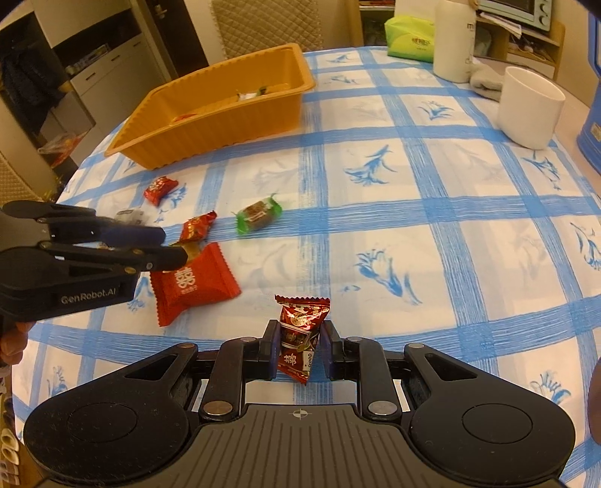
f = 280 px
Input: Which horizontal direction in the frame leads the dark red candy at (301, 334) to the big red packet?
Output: Left.
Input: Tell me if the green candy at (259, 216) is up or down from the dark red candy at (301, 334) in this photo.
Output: Up.
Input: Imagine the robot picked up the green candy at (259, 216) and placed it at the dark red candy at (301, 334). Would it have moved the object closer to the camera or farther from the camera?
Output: Closer.
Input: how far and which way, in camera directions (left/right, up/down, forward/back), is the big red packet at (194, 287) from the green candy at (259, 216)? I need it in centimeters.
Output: Left: 4.5 centimeters, down: 5.8 centimeters, back: 3.7 centimeters.
